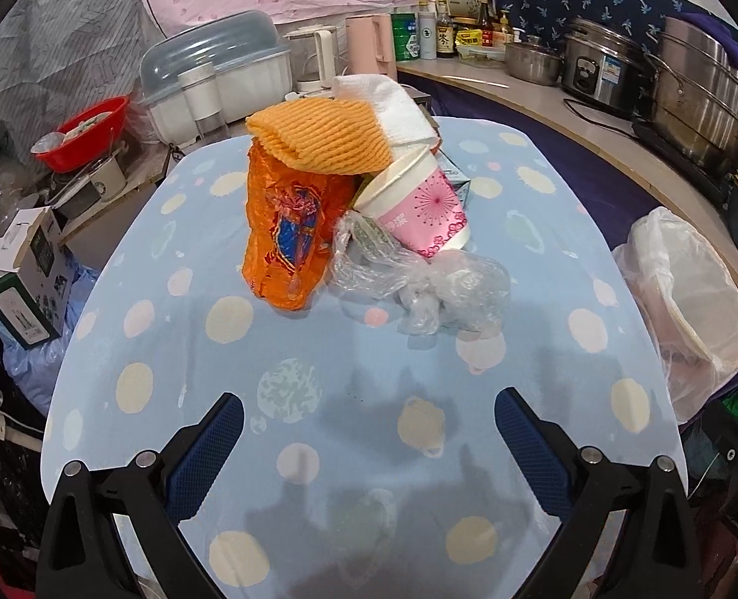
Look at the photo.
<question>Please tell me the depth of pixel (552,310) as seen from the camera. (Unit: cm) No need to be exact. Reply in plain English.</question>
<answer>Along the camera's viewing axis, pixel (552,310) is 24 centimeters out.</answer>
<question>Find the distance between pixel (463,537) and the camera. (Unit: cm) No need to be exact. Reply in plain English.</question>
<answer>The camera is separated from pixel (463,537) by 15 centimeters.</answer>
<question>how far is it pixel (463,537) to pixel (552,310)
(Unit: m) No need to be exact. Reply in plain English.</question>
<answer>The segment joining pixel (463,537) and pixel (552,310) has a length of 0.20 meters.</answer>
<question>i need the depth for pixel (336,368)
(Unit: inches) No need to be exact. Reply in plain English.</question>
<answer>In camera coordinates, pixel (336,368) has a depth of 9 inches.</answer>
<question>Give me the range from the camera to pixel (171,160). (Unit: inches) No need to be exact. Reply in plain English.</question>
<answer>The estimated depth of pixel (171,160) from the camera is 23 inches.</answer>
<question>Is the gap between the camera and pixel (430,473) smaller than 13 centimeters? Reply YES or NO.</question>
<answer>NO</answer>
